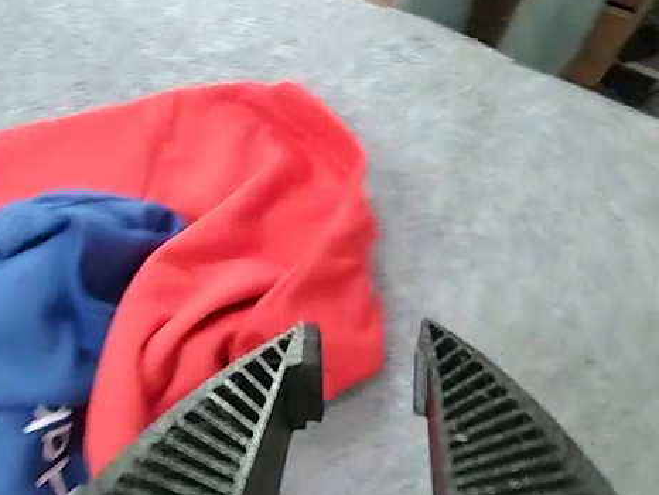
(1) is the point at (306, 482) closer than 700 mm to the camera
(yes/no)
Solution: yes
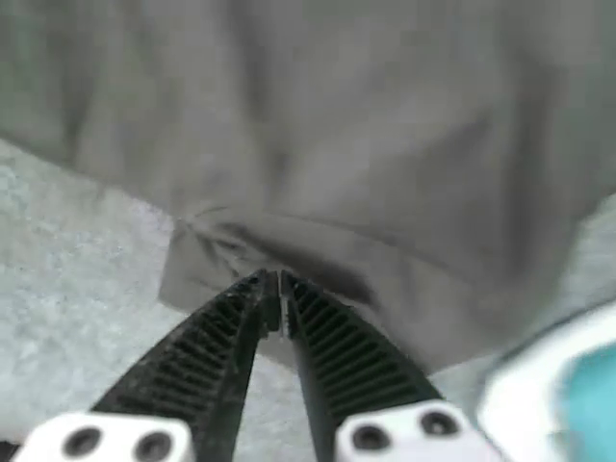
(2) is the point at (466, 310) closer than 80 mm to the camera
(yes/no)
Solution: no
